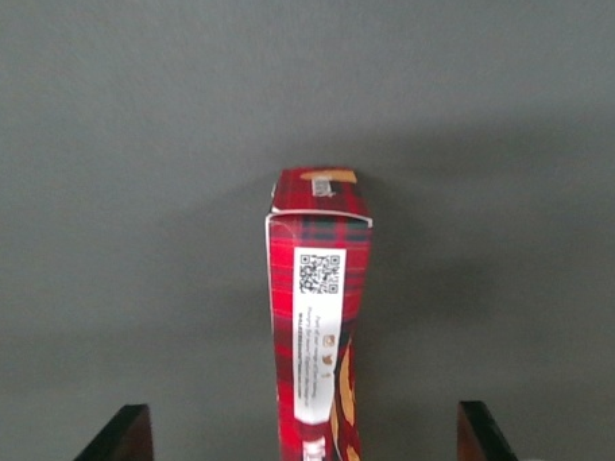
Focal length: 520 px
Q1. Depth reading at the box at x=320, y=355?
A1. Approx. 8.2 inches

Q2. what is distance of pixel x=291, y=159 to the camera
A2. Approx. 11.5 inches

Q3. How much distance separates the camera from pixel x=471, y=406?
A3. Approx. 5.4 inches

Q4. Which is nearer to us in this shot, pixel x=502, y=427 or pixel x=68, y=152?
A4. Pixel x=68, y=152

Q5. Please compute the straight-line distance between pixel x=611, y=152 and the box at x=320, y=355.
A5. Approx. 8.2 inches

